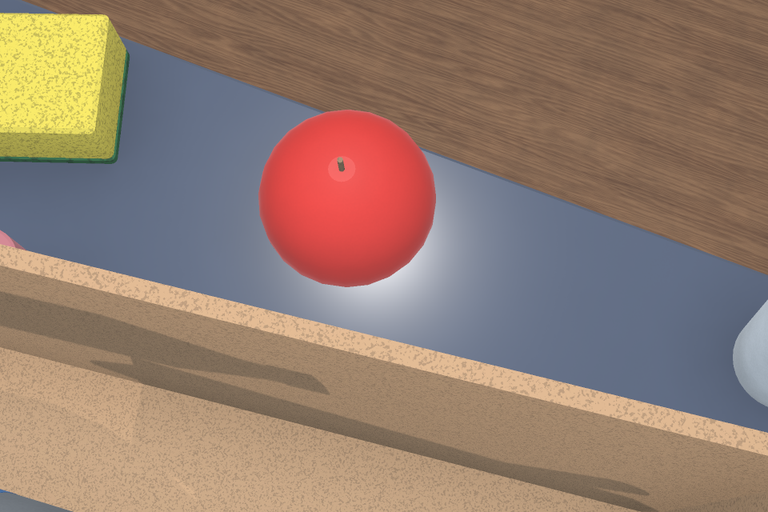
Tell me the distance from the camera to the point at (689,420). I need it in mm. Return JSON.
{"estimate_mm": 252}
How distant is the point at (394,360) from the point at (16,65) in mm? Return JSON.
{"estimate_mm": 313}
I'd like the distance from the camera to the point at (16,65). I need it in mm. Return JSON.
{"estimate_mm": 487}
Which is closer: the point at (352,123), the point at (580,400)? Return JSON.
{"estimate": "point at (580,400)"}
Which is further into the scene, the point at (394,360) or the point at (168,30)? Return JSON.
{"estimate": "point at (168,30)"}
